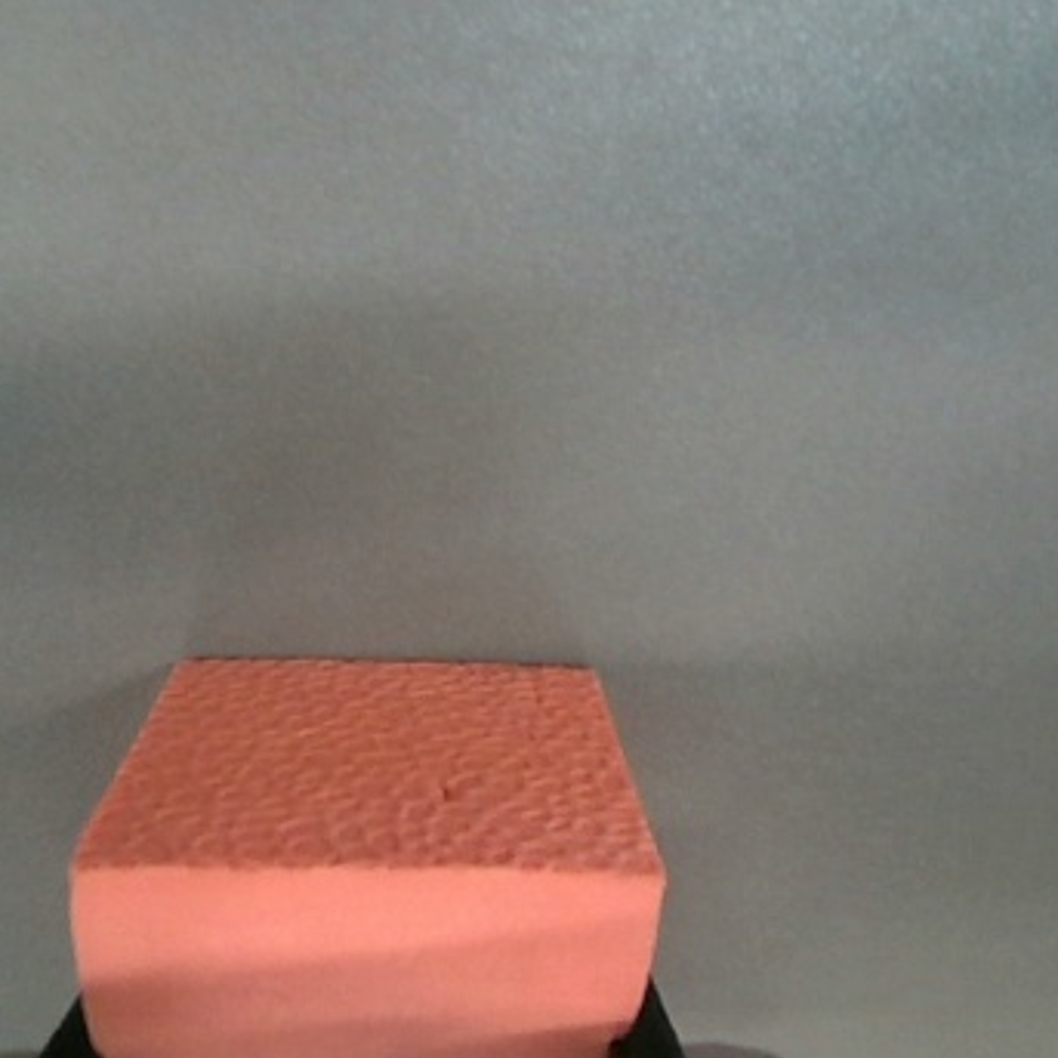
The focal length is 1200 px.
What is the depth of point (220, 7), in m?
0.149
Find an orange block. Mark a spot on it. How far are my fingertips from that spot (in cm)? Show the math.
Where the fingertips would meet: pixel (376, 979), depth ≈ 16.4 cm
Orange block: pixel (368, 886), depth ≈ 12.0 cm
Forward = object depth - fingertip depth = 12.0 - 16.4 = -4.4 cm
Right of the fingertips ≈ 0.2 cm
Down from the fingertips ≈ -2.5 cm
Straight-line distance = sqrt(forward^2 + right^2 + down^2) = sqrt((-4.4)^2 + 0.2^2 + (-2.5)^2) = 5.1 cm
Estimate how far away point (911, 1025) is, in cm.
19.3
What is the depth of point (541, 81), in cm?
15.4
